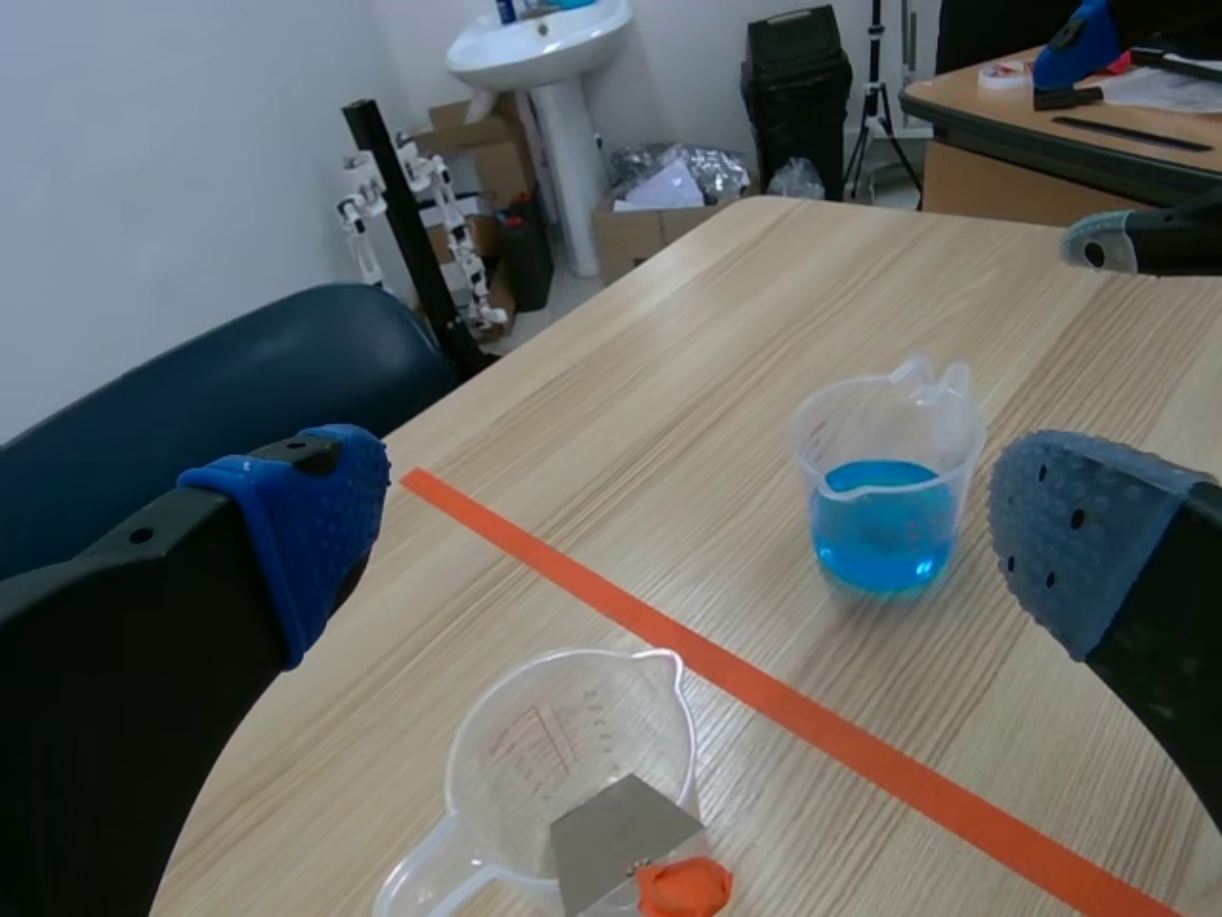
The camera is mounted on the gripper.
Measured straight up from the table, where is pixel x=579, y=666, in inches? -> around 3.1 inches
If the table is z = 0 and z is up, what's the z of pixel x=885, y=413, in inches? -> around 2.6 inches
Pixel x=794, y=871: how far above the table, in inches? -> around 0.0 inches
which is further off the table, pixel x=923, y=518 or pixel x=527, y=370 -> pixel x=923, y=518
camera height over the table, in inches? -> around 12.8 inches
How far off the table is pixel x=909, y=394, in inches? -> around 3.0 inches
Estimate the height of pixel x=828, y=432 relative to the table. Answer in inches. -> around 2.4 inches
